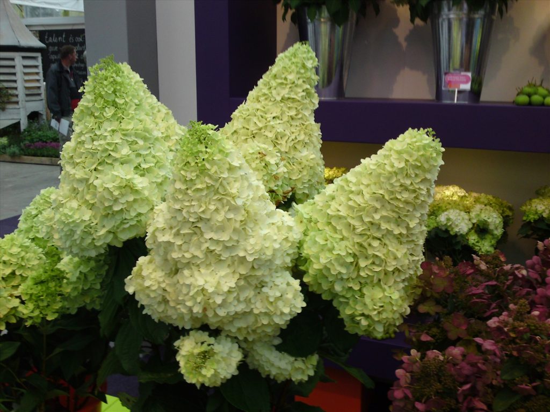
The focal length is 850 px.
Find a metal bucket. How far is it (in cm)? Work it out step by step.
Pixel: (328, 50)
Opposite edges: (321, 7), (338, 97)
Apparent size = √((338 − 321)² + (97 − 7)²) = 92 px
Real size ≈ 26.7 cm
Distance = focal length × real size ÷ apparent size = 850 × 26.7 ÷ 92 = 246.7 cm
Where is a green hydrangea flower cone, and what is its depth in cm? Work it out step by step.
Pixel: (218, 247)
Opposite edges: (197, 123), (233, 336)
Apparent size = √((233 − 197)² + (336 − 123)²) = 216 px
Real size ≈ 34.7 cm
Distance = focal length × real size ÷ apparent size = 850 × 34.7 ÷ 216 = 136.6 cm
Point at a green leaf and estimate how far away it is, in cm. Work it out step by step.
Pixel: (129, 347)
Opposite edges: (127, 320), (131, 373)
Apparent size = √((131 − 127)² + (373 − 320)²) = 53 px
Real size ≈ 9.1 cm
Distance = focal length × real size ÷ apparent size = 850 × 9.1 ÷ 53 = 145.9 cm
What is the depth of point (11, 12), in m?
3.545
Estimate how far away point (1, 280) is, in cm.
151.2
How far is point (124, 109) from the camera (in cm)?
144.6
